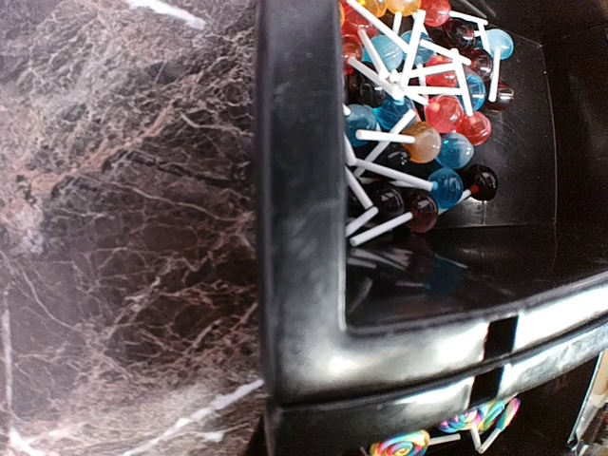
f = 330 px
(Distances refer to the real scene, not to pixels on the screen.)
The distance from point <550, 250> to point <475, 424> is 10.2 centimetres.
The camera sees point <180, 440> at a depth of 10.9 centimetres.
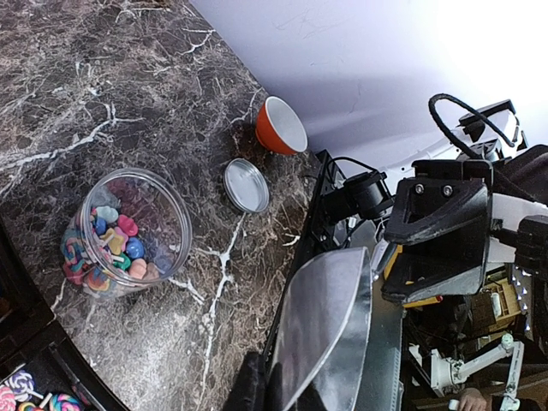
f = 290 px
The distance from point <249, 334> to point <205, 192> is 19.3 centimetres.
The camera sees point <249, 334> at a depth of 34.6 centimetres.
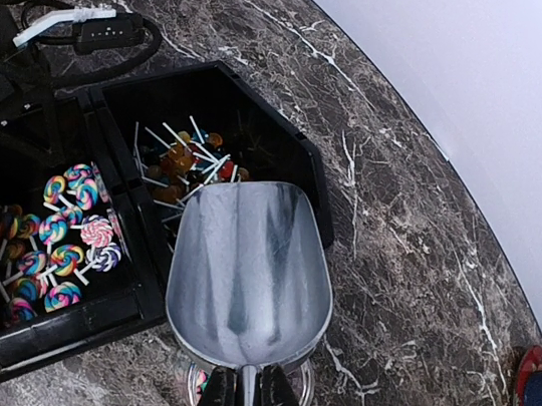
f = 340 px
The distance from point <266, 219> to point <364, 66> is 46.5 centimetres.
The camera sees point <210, 2> at a depth of 44.4 centimetres.
